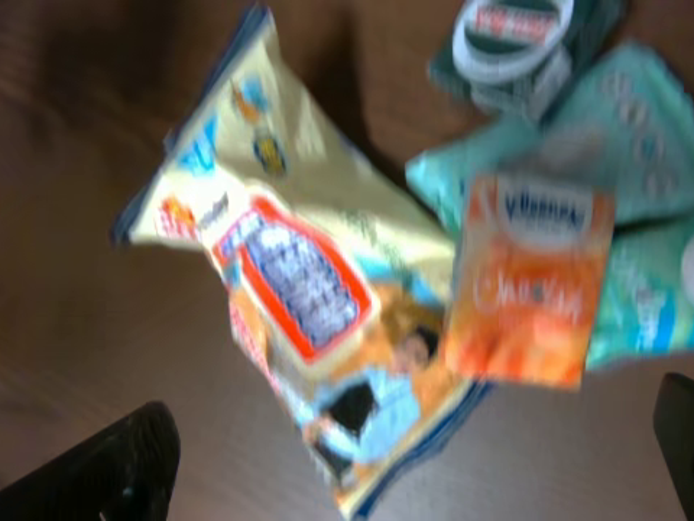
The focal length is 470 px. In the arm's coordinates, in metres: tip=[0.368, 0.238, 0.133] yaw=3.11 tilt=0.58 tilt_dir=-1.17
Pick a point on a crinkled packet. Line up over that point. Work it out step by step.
Crinkled packet: at (330, 255)
Spot straight below the gripper: (459, 374)
Error right in the image ≈ -0.064 m
Error up in the image ≈ 0.047 m
Image right, in the arm's axes = (cos(yaw), sin(yaw)) = (cos(3.11), sin(3.11)) = (-1.000, 0.032)
Image up, in the arm's axes = (-sin(yaw), cos(yaw)) = (-0.032, -1.000)
Move = error right × image right + error up × image up = -0.064 × (-1.000, 0.032) + 0.047 × (-0.032, -1.000) = (0.062, -0.049) m
Goal = tip + move = (0.368, 0.238) + (0.062, -0.049) = (0.430, 0.189) m
Length of the move = √(0.062² + (-0.049)²) = 0.079 m
Lined up to begin with (within 0.02 m)? 0.079 ≥ 0.02, so no
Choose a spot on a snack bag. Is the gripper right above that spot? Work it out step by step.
Snack bag: at (540, 225)
Spot straight below the gripper: (459, 374)
Error right in the image ≈ 0.029 m
Error up in the image ≈ 0.054 m
Image right, in the arm's axes = (cos(yaw), sin(yaw)) = (cos(3.11), sin(3.11)) = (-1.000, 0.032)
Image up, in the arm's axes = (-sin(yaw), cos(yaw)) = (-0.032, -1.000)
Move = error right × image right + error up × image up = 0.029 × (-1.000, 0.032) + 0.054 × (-0.032, -1.000) = (-0.031, -0.053) m
Goal = tip + move = (0.368, 0.238) + (-0.031, -0.053) = (0.337, 0.185) m
Length of the move = √((-0.031)² + (-0.053)²) = 0.061 m
Lined up (within 0.02 m)? 0.061 ≥ 0.02, so no
